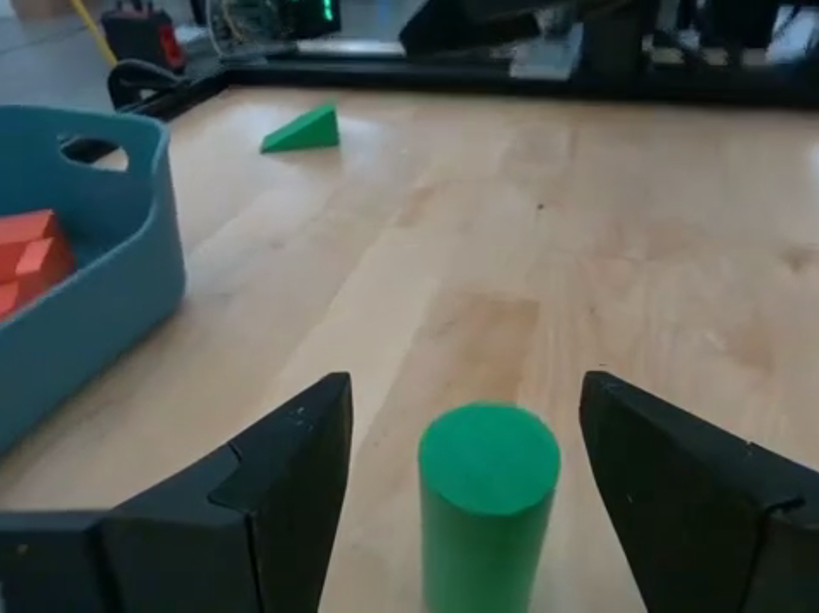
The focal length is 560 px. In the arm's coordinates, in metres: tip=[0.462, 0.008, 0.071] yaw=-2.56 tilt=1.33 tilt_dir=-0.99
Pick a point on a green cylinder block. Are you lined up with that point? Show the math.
Green cylinder block: pixel (488, 495)
Where the gripper would land if lowered straight down: (461, 455)
Gap right in the picture ~ 0.004 m
Gap up in the picture ~ -0.010 m
Picture right, in the arm's axes = (cos(yaw), sin(yaw)) = (cos(-2.56), sin(-2.56)) = (-0.836, -0.549)
Picture up, in the arm's axes = (-sin(yaw), cos(yaw)) = (0.549, -0.836)
Move = gap right * picture right + gap up * picture up = 0.004 * (-0.836, -0.549) + (-0.010) * (0.549, -0.836) = (-0.009, 0.006) m
Goal = tip + move = (0.462, 0.008) + (-0.009, 0.006) = (0.453, 0.014) m
Length of the move = sqrt((-0.009)**2 + 0.006**2) = 0.011 m
Lined up (within 0.02 m)? 0.011 < 0.02, so yes
